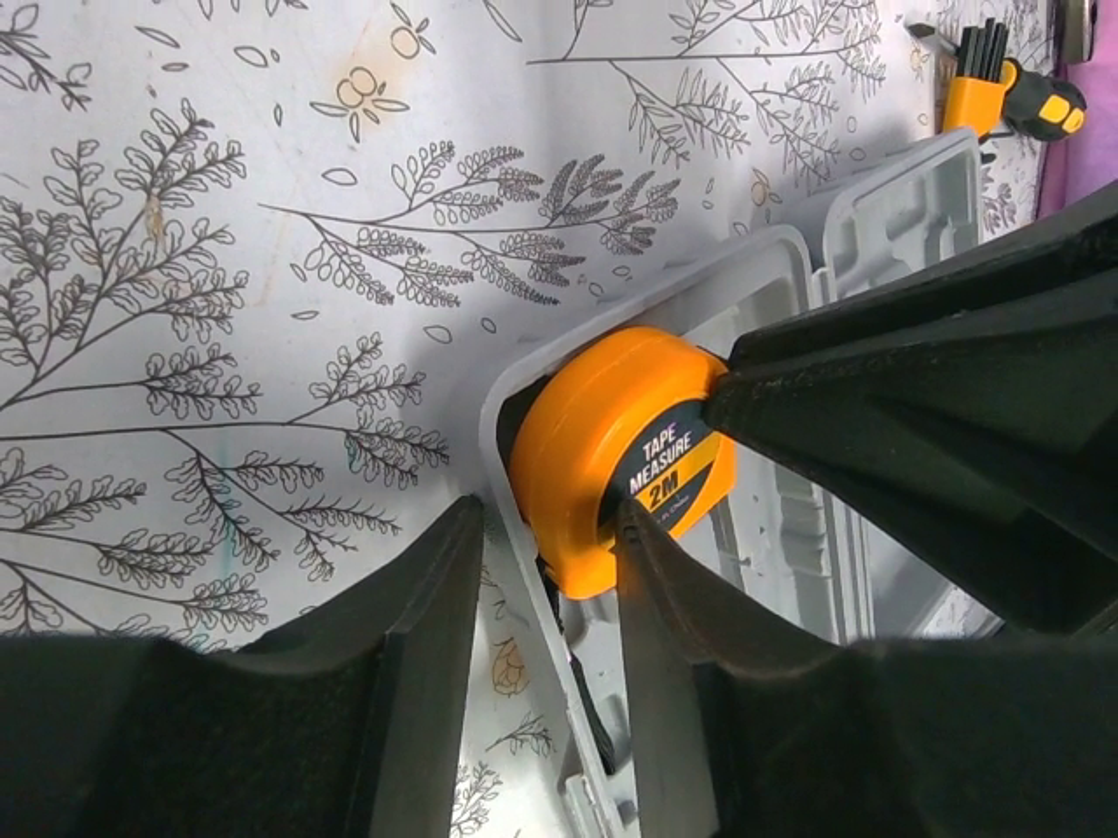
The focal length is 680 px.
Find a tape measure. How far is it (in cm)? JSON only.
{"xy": [615, 428], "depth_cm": 13.5}
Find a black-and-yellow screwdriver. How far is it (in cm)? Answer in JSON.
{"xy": [1038, 105], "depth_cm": 31.1}
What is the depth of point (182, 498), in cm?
12.0
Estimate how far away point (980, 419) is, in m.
0.118
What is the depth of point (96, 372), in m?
0.108
